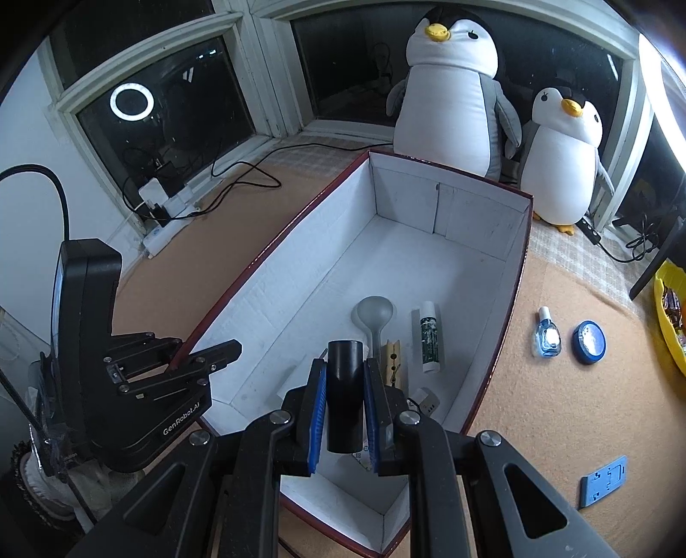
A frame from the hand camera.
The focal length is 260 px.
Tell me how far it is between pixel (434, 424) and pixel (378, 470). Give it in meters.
0.023 meters
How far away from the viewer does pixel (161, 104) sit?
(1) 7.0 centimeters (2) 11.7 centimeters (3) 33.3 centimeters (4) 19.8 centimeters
(3) 33.3 centimeters
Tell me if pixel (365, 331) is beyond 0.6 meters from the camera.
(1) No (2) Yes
(1) No
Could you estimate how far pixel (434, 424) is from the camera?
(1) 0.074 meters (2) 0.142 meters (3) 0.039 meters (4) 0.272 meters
(1) 0.074 meters
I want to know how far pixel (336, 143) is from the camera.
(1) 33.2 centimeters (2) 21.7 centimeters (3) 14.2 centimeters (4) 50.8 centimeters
(4) 50.8 centimeters
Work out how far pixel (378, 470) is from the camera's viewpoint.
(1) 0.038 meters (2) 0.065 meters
(2) 0.065 meters
